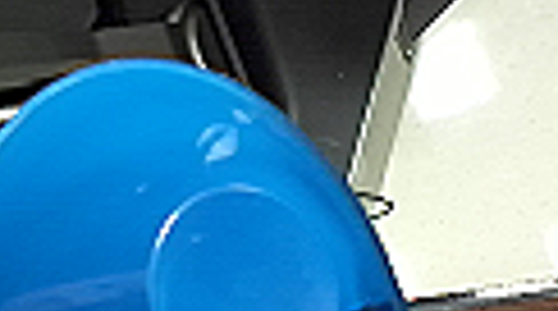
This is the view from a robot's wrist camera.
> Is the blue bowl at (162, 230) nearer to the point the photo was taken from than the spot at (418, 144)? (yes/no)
Yes
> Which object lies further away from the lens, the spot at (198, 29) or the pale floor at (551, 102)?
pale floor at (551, 102)
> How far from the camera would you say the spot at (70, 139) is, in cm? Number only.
15.3
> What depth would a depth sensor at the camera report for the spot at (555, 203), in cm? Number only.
67.7
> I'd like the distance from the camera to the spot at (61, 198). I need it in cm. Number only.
16.2
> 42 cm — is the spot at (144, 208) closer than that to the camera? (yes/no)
Yes
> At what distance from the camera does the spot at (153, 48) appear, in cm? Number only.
40.0
